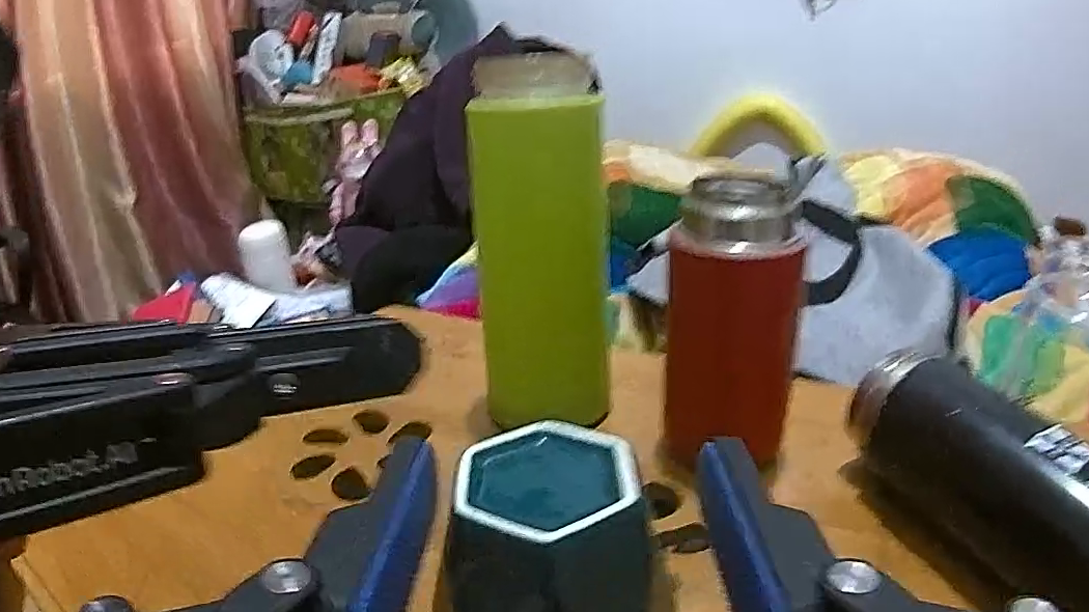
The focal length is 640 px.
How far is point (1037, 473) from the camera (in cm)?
17.7
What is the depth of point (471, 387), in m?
0.37
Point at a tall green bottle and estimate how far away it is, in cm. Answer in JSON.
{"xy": [537, 115], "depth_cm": 26.2}
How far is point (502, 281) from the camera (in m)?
0.30
